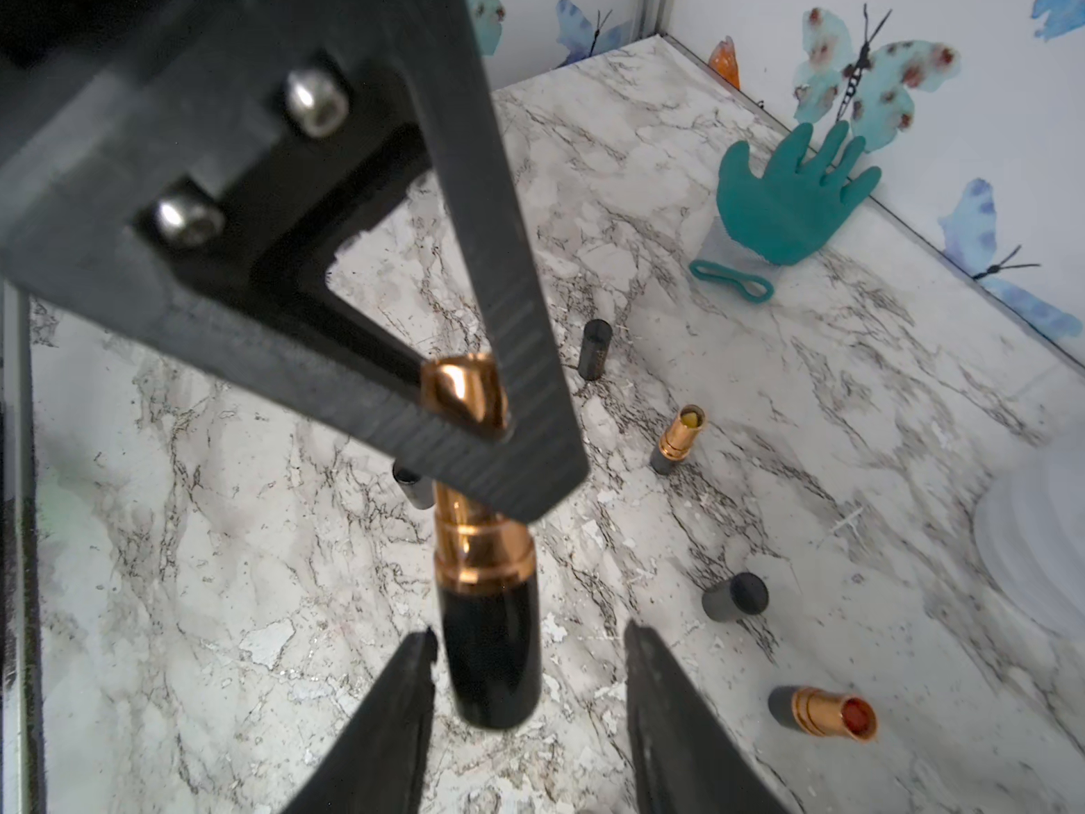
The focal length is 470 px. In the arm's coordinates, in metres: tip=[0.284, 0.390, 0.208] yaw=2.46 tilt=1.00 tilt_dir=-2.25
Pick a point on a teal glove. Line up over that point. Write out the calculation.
Teal glove: pixel (785, 210)
Where the gripper would land: (520, 660)
Gap right in the image ≈ 0.233 m
Gap up in the image ≈ 0.340 m
Image right, in the arm's axes = (cos(yaw), sin(yaw)) = (cos(2.46), sin(2.46)) = (-0.777, 0.630)
Image up, in the arm's axes = (-sin(yaw), cos(yaw)) = (-0.630, -0.777)
Move = gap right * image right + gap up * image up = 0.233 * (-0.777, 0.630) + 0.340 * (-0.630, -0.777) = (-0.395, -0.117) m
Target = tip + move = (0.284, 0.390) + (-0.395, -0.117) = (-0.111, 0.273) m
Distance to move = sqrt((-0.395)^2 + (-0.117)^2) = 0.412 m
Lined up already (within 0.02 m)? 0.412 >= 0.02, so no
